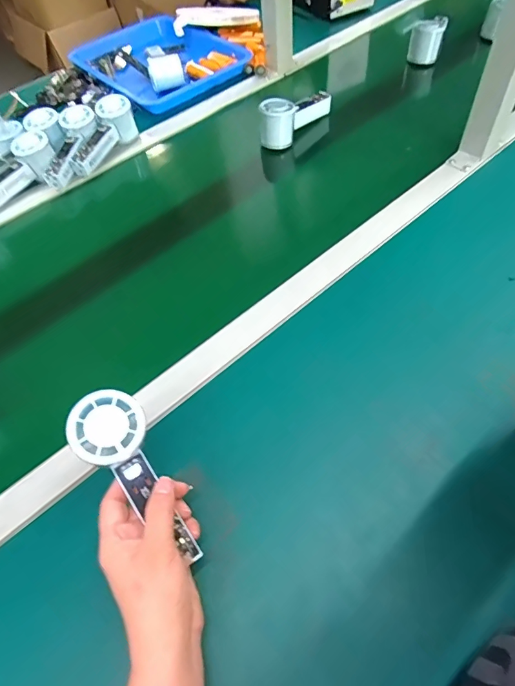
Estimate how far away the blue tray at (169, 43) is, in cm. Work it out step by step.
Opposite edges: (69, 60), (251, 54)
Actual size ~ 37.7 cm
Apparent size = sqrt((251 - 69)**2 + (60 - 54)**2) = 182 px
Focal length ~ 430 px
Depth = focal length * actual size / apparent size = 430 * 37.7 / 182 = 89.1 cm
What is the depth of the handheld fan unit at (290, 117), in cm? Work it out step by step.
Opposite edges: (258, 111), (330, 111)
Actual size ~ 12.1 cm
Apparent size = 330 - 258 = 72 px
Depth = focal length * actual size / apparent size = 430 * 12.1 / 72 = 72.3 cm
